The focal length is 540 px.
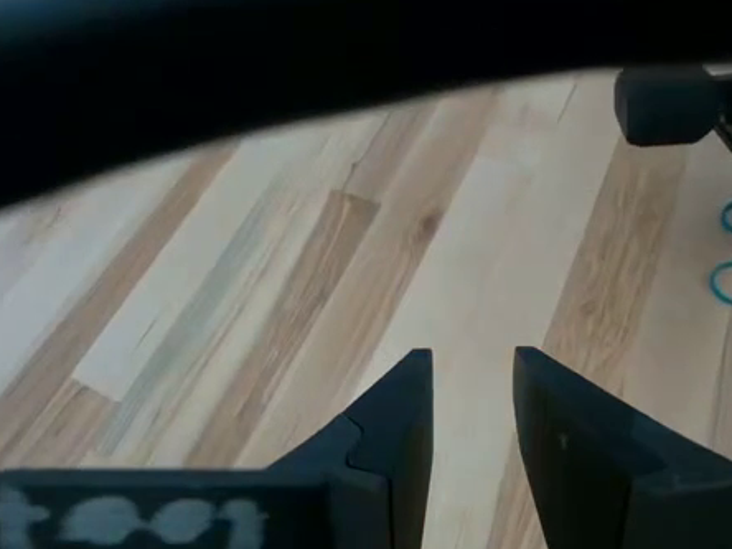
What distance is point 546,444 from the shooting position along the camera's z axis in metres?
0.083

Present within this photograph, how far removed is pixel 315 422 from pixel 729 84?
10.77 inches

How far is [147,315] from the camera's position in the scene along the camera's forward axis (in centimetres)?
36.6

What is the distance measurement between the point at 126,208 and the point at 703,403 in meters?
0.402

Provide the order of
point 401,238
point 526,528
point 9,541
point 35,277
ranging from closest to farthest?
1. point 9,541
2. point 526,528
3. point 401,238
4. point 35,277

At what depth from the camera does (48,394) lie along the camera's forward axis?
35.4 centimetres

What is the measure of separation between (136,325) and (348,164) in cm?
17.8

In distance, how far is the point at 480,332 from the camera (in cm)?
30.4

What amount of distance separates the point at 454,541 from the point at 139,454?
0.606 ft

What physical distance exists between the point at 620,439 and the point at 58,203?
18.22 inches

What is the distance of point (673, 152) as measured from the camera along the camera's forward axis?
1.082 feet

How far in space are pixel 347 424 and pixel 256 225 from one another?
322 mm

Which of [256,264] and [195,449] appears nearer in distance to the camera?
[195,449]

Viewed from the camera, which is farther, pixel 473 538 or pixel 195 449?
pixel 195 449

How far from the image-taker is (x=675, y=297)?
0.284 metres

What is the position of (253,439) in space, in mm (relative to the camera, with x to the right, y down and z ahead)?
(-62, 92, 307)

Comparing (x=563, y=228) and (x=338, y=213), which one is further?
(x=338, y=213)

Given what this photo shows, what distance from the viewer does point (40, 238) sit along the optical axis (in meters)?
0.422

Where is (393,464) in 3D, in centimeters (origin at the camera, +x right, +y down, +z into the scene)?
(0.3, 2.2, 6.2)

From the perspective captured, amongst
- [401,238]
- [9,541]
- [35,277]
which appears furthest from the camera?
[35,277]

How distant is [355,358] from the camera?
315 millimetres

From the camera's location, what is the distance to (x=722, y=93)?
0.769 feet

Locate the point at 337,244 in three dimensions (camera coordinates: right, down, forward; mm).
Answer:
(-18, -20, 358)
